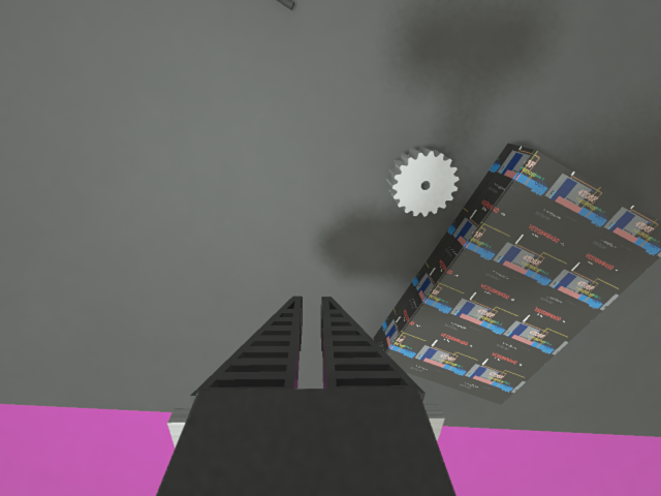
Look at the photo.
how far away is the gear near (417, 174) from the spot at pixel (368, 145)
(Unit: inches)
1.5
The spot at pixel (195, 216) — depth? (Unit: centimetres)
22.3
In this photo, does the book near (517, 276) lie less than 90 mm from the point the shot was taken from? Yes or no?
no
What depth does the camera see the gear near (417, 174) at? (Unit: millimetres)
189
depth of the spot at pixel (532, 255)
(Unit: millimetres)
206
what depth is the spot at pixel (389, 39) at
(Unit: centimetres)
17.5
